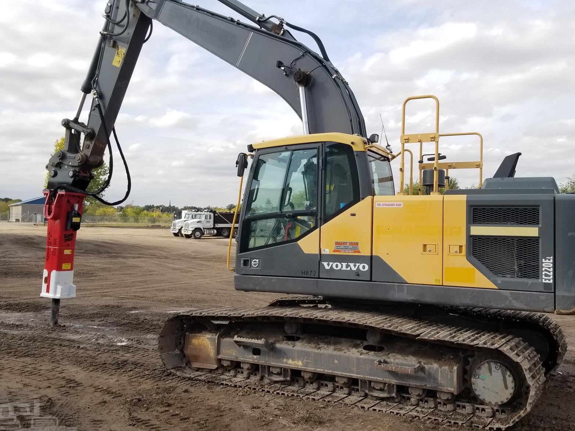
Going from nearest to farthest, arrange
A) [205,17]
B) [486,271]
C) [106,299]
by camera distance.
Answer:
[486,271] → [205,17] → [106,299]

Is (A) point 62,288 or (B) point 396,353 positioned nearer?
(B) point 396,353

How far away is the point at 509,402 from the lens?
17.0 feet

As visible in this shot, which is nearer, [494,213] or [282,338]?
[494,213]

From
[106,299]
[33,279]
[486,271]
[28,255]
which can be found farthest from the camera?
[28,255]

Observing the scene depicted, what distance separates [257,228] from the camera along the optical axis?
21.2 ft

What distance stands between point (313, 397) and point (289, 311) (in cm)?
98

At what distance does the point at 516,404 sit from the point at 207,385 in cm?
341

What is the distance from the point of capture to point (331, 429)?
5106 millimetres

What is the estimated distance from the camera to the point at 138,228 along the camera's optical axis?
5991 cm

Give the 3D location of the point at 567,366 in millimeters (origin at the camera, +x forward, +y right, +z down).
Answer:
(7415, 3907, 2102)

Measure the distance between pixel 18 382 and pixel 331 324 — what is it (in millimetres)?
3650

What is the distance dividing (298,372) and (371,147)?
272 centimetres

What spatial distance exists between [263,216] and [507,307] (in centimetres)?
286

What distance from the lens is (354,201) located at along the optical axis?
583cm

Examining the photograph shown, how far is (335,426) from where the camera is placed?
5201 millimetres

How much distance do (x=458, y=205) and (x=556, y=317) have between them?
318 inches

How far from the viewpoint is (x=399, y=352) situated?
564cm

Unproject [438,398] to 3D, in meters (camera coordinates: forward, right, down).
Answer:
(5.41, 1.52, 1.84)

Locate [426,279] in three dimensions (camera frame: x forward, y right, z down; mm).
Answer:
(5408, 1394, 641)

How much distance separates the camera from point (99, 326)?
9.75 m

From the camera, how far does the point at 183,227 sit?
142ft

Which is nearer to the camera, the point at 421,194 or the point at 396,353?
the point at 396,353
